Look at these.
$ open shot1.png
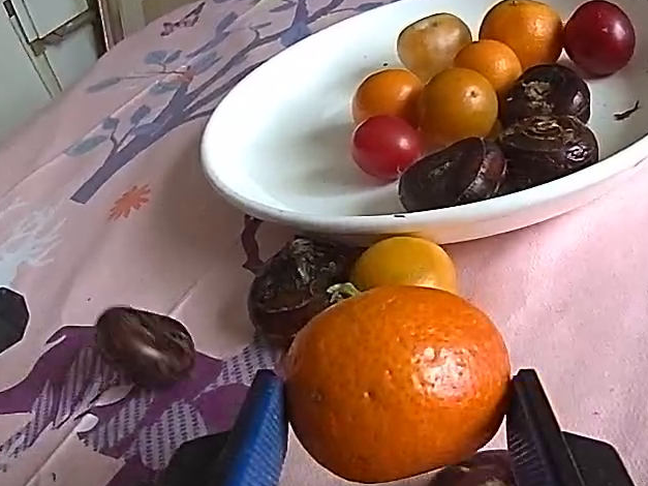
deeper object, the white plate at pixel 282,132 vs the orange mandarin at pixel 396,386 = white plate
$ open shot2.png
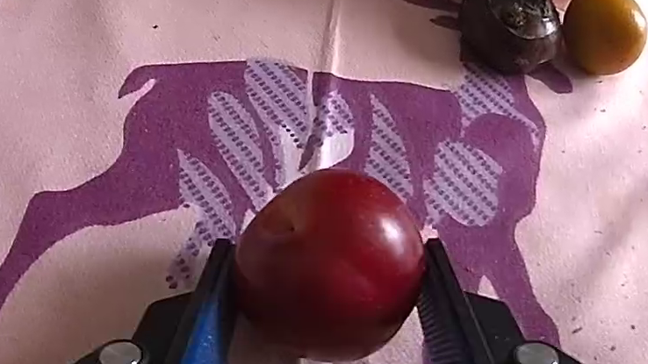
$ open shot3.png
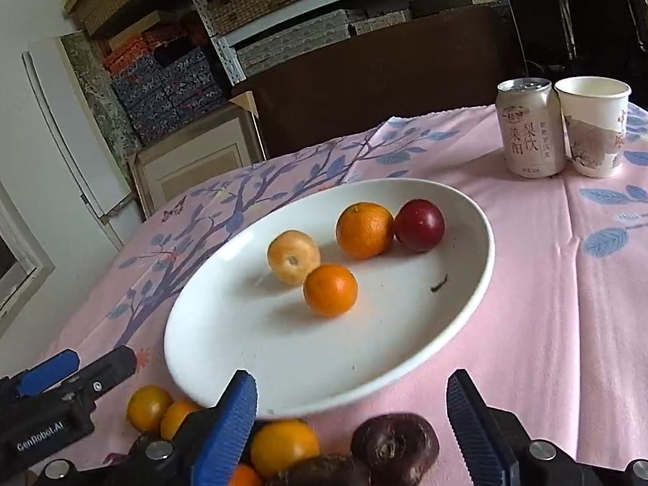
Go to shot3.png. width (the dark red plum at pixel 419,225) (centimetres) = 4
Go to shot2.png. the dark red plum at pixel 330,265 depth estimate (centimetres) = 10
